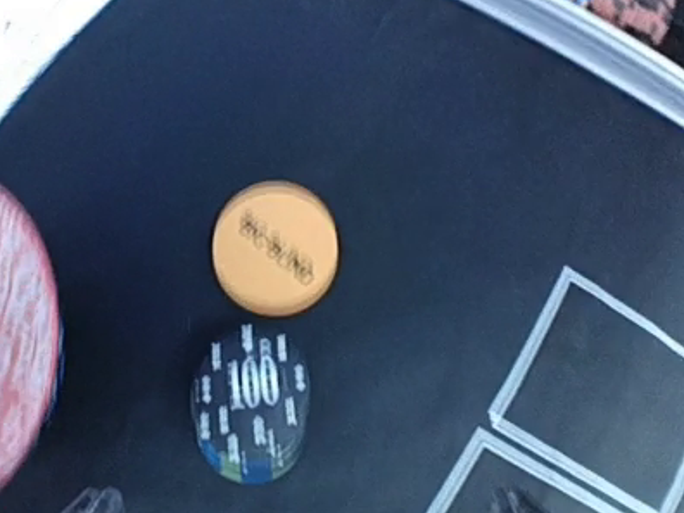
Query: what is distance of the point at (671, 30) to the camera
In centimeters, please. A rough figure will do.
Result: 27
Query: Please tell me the depth of the point at (662, 399) as seen from the camera. In centimeters, please. A rough figure will do.
Result: 23
Query: Quick one: depth of the point at (123, 128)? In centimeters, please. A rough figure will do.
Result: 24
Query: Between the point at (296, 239) and the point at (662, 399), what's the distance? In centimeters, please. A rough figure will do.
Result: 17
Query: From where the camera stands, is the point at (551, 56) or the point at (97, 361) closer?
Result: point at (97, 361)
Query: What's the straight distance from the point at (123, 128) over to the point at (247, 365)? In centimeters, please. A rough figure will do.
Result: 12
